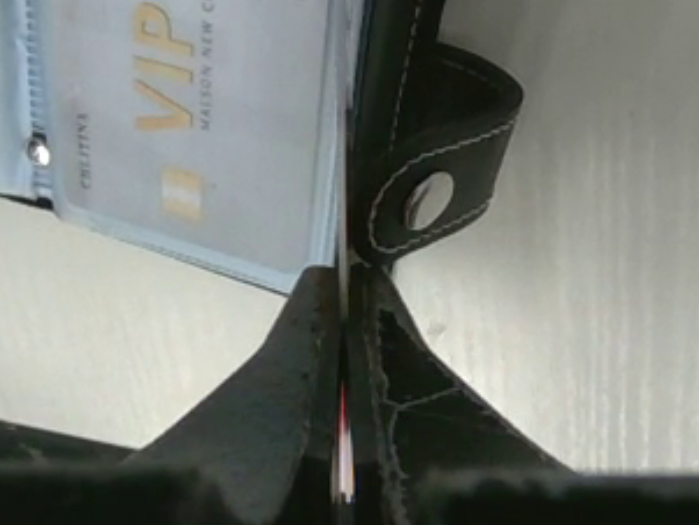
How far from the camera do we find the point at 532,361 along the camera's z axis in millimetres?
200

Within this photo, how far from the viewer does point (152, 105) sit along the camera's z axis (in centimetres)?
18.6

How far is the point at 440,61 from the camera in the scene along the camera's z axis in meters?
0.167

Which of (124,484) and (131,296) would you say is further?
(131,296)

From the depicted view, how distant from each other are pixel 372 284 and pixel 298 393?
3.9 centimetres

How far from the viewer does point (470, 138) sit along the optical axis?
0.147 meters

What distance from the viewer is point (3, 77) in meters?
0.197

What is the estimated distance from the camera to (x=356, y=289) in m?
0.132

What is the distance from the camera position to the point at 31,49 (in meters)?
0.190

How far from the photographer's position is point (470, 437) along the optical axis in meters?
0.085

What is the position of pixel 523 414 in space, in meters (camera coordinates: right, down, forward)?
(0.036, 0.031, 0.209)

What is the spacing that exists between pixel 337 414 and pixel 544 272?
0.101 m

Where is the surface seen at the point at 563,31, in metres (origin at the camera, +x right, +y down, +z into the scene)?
(0.035, -0.037, 0.160)

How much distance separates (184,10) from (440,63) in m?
0.045

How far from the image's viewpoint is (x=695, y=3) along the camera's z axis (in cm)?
15.0

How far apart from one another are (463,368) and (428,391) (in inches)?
4.43

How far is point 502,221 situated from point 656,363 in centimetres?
4.0

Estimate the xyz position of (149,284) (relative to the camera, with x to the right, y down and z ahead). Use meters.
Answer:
(-0.045, 0.005, 0.228)

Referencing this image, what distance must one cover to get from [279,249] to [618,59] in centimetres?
7.4
